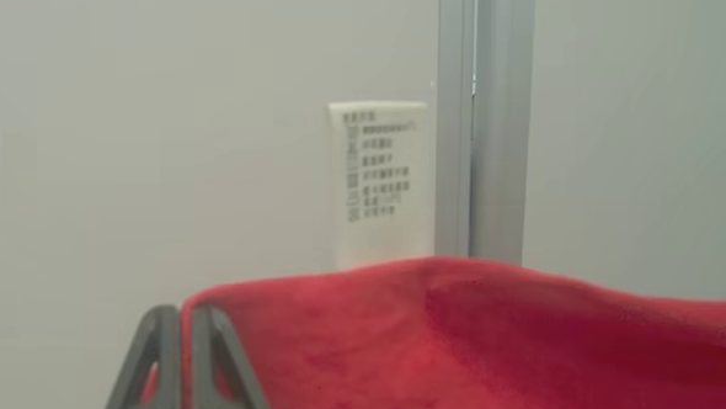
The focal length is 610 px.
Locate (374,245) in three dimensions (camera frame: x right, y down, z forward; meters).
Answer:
(0.007, 0.030, 0.455)

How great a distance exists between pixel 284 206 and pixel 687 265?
0.34 meters

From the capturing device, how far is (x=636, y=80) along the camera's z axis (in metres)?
0.53

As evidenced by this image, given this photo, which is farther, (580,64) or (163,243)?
(580,64)

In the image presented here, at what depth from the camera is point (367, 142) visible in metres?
0.45

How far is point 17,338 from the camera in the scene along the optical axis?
0.36 m

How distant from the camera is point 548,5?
0.50 meters

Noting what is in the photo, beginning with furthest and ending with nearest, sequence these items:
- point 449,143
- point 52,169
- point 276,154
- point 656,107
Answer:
point 656,107 → point 449,143 → point 276,154 → point 52,169

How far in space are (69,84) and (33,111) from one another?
0.094 ft

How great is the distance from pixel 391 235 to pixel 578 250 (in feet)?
0.52

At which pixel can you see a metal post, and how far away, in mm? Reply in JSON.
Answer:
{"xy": [486, 32], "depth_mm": 481}

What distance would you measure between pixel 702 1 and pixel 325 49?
299mm

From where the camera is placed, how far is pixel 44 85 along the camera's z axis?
35.4cm

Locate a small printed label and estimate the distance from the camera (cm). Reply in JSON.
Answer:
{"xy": [379, 182], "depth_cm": 45.3}

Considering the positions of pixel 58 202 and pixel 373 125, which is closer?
pixel 58 202

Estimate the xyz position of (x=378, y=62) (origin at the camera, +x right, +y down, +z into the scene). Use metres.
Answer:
(0.009, -0.097, 0.444)

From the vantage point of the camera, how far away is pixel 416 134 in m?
0.46

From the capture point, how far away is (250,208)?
1.366 feet

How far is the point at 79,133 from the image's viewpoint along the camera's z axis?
1.198 feet
